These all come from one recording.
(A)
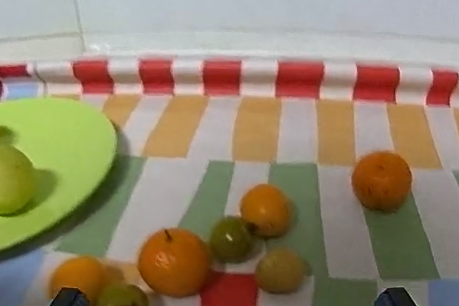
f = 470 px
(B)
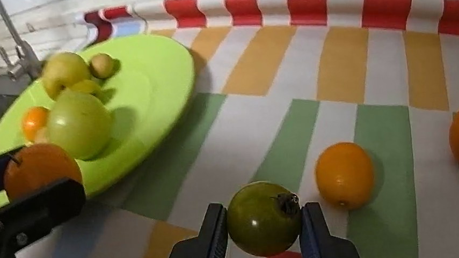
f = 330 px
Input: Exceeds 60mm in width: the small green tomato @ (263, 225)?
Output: no
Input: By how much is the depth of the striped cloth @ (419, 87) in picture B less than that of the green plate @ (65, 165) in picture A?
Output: 136mm
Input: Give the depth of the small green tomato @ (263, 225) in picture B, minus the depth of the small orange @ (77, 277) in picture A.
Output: -137mm
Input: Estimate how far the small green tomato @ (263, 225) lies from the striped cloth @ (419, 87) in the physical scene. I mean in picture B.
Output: 181mm
